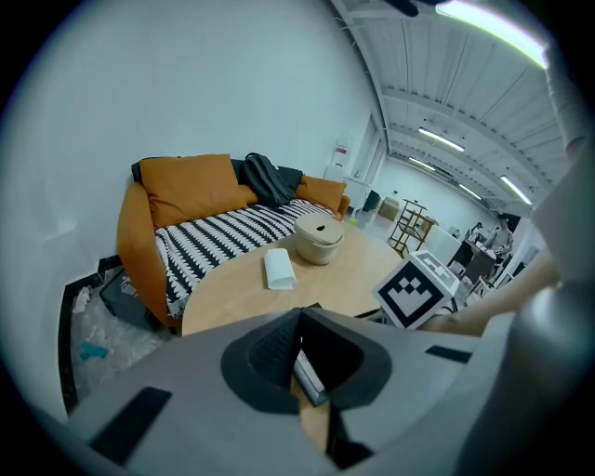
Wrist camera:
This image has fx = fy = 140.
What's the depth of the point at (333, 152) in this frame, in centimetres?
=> 191.0 cm.
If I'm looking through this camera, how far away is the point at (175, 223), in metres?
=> 0.505 m.
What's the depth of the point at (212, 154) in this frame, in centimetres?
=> 67.9 cm.
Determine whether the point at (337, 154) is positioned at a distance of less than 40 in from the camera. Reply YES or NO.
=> NO.
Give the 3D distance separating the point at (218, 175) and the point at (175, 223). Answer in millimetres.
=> 353 mm.
